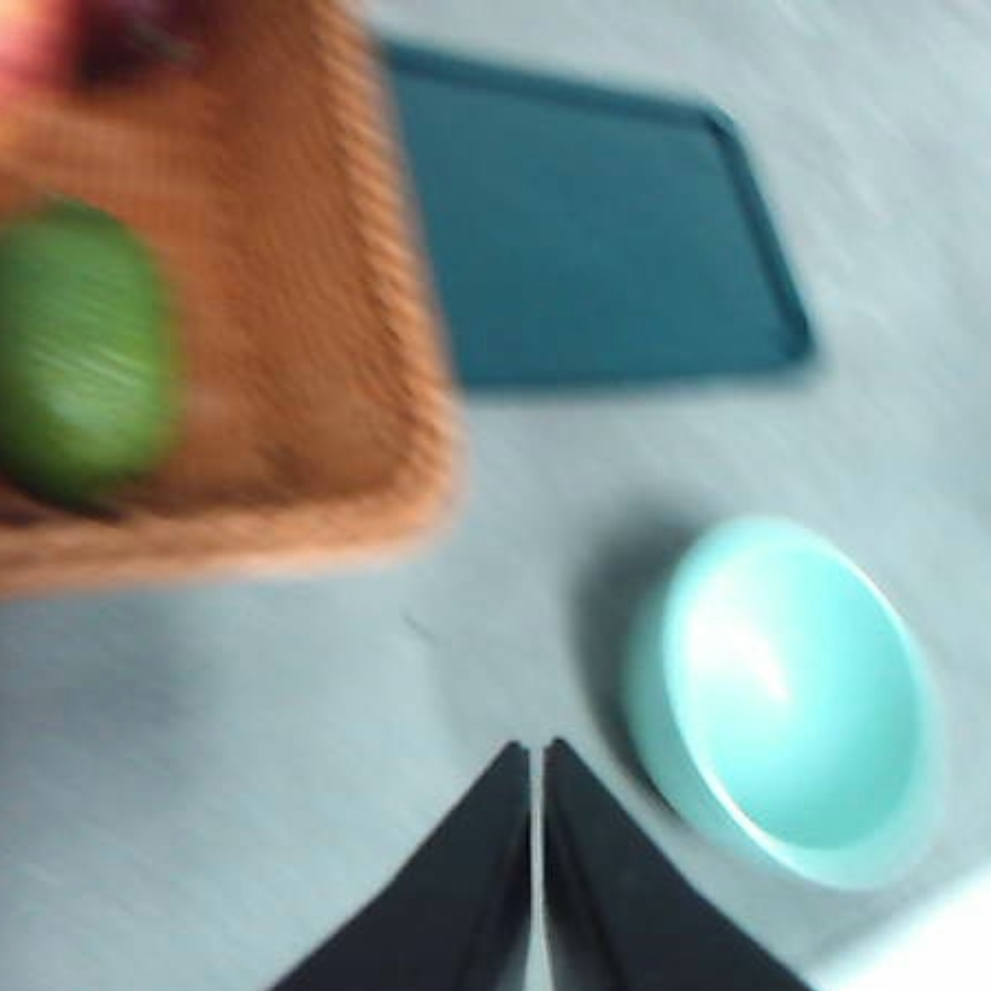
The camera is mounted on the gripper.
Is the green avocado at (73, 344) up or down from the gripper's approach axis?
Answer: You'd move up.
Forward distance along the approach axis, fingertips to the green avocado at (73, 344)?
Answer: Approx. 14.2 cm.
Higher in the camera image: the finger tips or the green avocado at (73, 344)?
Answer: In the camera image, the green avocado at (73, 344) appears higher than the finger tips.
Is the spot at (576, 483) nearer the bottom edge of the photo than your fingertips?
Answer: No.
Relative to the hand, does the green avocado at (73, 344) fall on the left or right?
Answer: Easy: left.
